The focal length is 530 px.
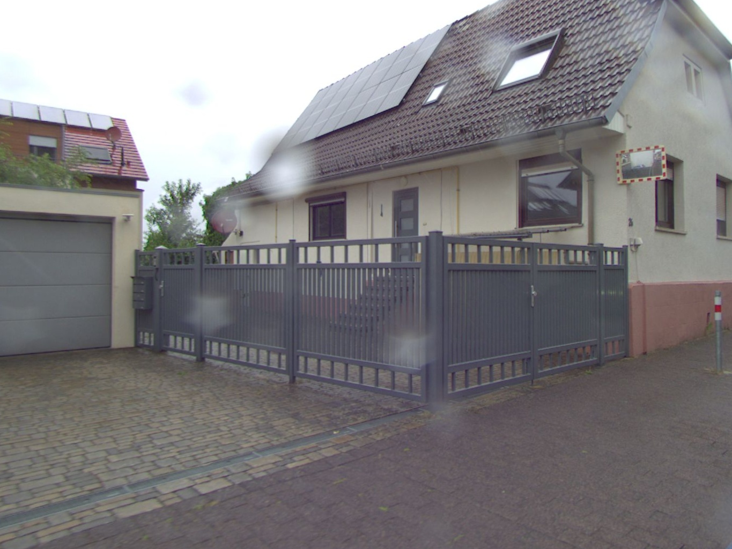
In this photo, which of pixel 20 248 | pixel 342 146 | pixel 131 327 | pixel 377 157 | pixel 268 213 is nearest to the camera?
pixel 20 248

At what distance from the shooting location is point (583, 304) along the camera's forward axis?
731 cm

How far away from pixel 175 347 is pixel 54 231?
2.76 metres

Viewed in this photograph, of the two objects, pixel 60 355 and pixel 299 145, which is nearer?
pixel 60 355

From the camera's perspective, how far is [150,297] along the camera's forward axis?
347 inches

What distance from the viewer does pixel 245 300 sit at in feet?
23.7

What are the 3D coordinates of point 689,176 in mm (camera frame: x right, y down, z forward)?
(6185, -1813, 10434)

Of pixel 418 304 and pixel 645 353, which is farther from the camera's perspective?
pixel 645 353

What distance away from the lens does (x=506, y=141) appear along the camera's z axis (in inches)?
369

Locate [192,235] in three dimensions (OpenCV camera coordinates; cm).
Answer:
(-687, -149, 2065)

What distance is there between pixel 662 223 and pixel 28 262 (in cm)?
1093

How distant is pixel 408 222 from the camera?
12.5 m

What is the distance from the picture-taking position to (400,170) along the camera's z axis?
12085 mm

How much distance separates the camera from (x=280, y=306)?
22.2ft

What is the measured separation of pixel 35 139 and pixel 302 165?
1690 cm

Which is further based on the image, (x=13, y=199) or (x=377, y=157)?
(x=377, y=157)

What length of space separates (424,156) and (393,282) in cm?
566

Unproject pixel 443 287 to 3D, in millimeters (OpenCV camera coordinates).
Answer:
(777, 127, 5392)

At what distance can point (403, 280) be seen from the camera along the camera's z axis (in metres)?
5.55

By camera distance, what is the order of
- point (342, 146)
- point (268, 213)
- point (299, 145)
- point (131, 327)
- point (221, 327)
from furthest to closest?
point (299, 145) > point (268, 213) > point (342, 146) > point (131, 327) > point (221, 327)

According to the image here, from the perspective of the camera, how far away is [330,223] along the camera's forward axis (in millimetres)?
14750

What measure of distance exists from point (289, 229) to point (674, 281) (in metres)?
10.4

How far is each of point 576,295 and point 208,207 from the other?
21414mm
